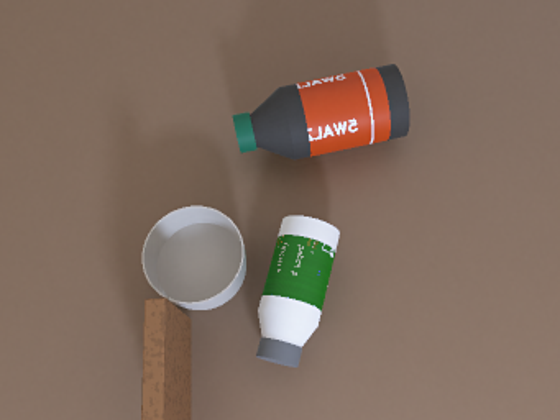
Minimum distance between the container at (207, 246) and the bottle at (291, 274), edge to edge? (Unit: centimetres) ~1.8 cm
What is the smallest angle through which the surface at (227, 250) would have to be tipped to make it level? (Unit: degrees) ~0 degrees
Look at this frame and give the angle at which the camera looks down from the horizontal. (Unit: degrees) ~69 degrees
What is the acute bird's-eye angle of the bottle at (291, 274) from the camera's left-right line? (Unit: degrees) ~75 degrees
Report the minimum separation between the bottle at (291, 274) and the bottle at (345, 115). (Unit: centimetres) ~5.1 cm
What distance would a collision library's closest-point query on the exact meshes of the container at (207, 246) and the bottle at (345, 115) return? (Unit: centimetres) ~5.3 cm
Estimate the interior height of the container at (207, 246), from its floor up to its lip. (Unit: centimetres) ~2.9 cm
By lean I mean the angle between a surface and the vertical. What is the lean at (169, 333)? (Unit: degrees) ~2 degrees
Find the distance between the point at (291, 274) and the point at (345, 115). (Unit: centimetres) ~12.5 cm
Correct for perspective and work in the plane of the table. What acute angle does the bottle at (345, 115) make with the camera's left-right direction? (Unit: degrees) ~12 degrees
